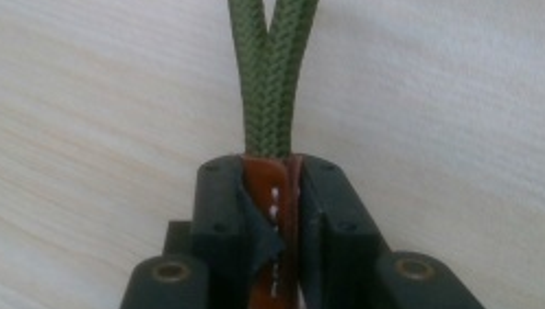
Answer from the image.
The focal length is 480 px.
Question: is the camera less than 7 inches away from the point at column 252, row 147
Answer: yes

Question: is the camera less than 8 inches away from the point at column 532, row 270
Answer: yes

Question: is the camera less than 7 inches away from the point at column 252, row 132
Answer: yes

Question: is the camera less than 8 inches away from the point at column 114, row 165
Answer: yes

